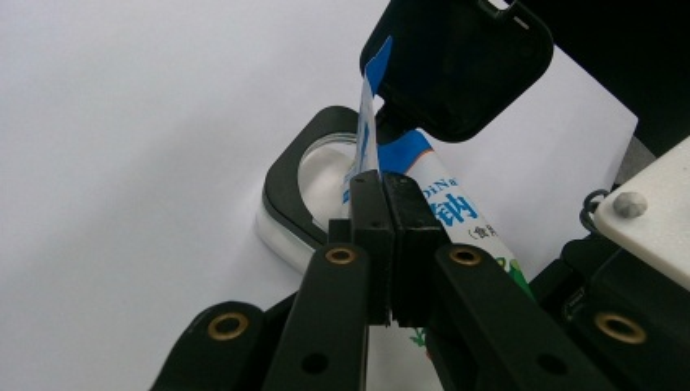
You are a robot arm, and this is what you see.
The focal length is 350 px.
Operator: Please identify which of the spot at (560, 206) and the spot at (15, 277) is nearest the camera.
Robot: the spot at (15, 277)
Operator: Okay, the spot at (389, 134) versus the spot at (544, 220): which one's closer to the camera?
Robot: the spot at (389, 134)
Operator: What depth does the camera see the spot at (344, 256) at? Use centimetres.
Robot: 7.7 cm
Operator: how far is the spot at (544, 220) from the spot at (15, 277) in real life
Use centimetres.
Robot: 38.2 cm
Operator: If you stretched a string from the spot at (389, 134) straight to the spot at (560, 206), how long would it be? Use centimetres.
Robot: 22.4 cm
Operator: For this image, determine the depth of the spot at (484, 186). Use centimetres.
Robot: 31.0 cm
Operator: So how far away from us is the spot at (573, 193) in this picture? Use centimetres.
Robot: 34.1 cm
